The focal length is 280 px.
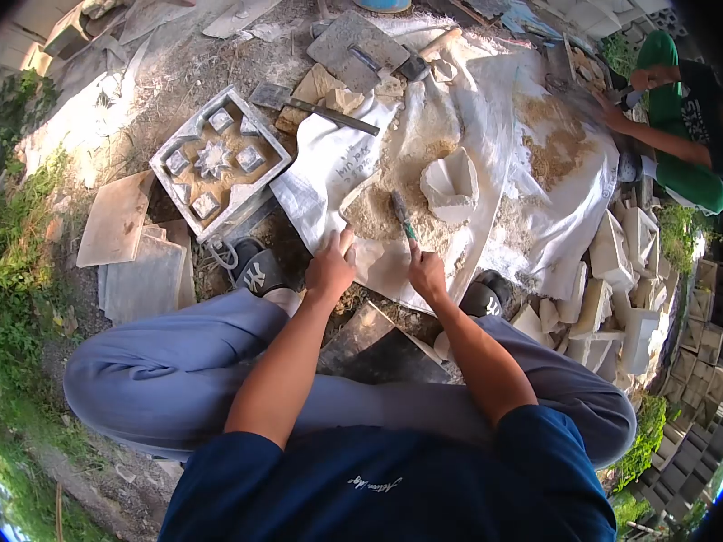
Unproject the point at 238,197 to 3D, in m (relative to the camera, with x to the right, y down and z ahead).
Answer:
(-0.220, -0.135, 0.454)

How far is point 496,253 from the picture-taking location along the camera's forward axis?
2.083 ft

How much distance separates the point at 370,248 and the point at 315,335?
0.876ft

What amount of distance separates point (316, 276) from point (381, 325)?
0.152m

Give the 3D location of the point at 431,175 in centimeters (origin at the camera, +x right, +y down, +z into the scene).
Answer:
(15.2, -20.6, 56.2)

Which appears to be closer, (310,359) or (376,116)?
(310,359)

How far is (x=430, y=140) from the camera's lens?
2.017 feet

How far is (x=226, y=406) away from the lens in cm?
27.8

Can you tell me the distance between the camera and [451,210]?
1.841 ft

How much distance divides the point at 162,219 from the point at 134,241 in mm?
111

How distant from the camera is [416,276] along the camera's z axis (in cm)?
52.5

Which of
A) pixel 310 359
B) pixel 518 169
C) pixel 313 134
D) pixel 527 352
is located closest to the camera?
pixel 310 359

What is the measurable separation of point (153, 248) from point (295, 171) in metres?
0.380

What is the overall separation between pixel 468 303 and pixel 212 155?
634 millimetres

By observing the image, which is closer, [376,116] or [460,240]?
[376,116]

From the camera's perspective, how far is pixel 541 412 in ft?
0.845

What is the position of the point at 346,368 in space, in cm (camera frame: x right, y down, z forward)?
(-2.9, 19.0, 52.0)

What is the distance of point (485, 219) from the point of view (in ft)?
2.029

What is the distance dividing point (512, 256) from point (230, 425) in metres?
0.704

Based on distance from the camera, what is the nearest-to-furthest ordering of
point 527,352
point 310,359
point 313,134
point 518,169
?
point 310,359 < point 527,352 < point 313,134 < point 518,169

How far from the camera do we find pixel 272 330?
1.543 ft

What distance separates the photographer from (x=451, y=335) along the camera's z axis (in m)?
0.458
